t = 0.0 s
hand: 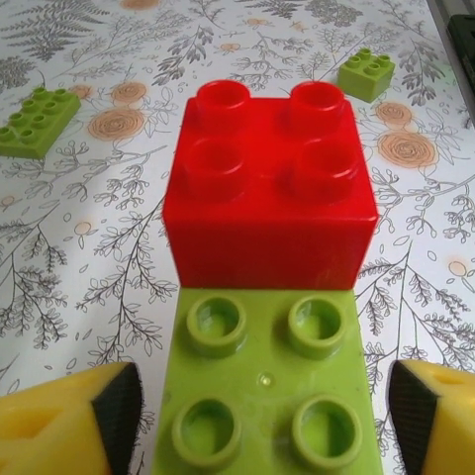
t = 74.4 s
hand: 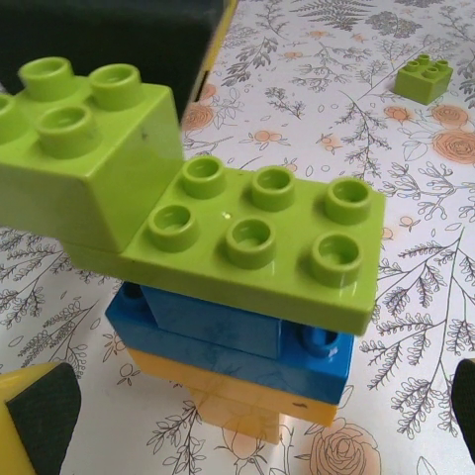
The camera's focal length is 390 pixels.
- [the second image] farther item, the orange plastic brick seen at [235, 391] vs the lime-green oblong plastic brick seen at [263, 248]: the orange plastic brick
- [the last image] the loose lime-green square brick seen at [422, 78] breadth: 0.042 m
